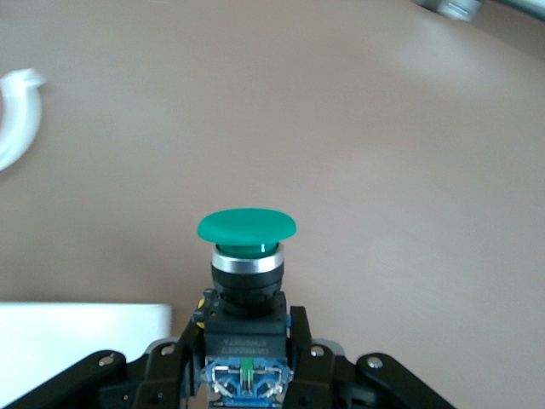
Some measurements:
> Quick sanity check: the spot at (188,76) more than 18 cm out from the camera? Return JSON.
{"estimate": true}
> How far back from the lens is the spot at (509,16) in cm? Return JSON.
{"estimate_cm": 39.5}
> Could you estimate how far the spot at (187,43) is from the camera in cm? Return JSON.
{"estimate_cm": 43.7}
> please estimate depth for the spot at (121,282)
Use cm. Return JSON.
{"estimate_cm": 39.2}
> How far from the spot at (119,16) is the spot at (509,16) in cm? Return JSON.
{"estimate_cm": 50.5}
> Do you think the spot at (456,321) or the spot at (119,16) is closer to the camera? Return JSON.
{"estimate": "spot at (456,321)"}
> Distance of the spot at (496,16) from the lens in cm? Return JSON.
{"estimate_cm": 39.6}
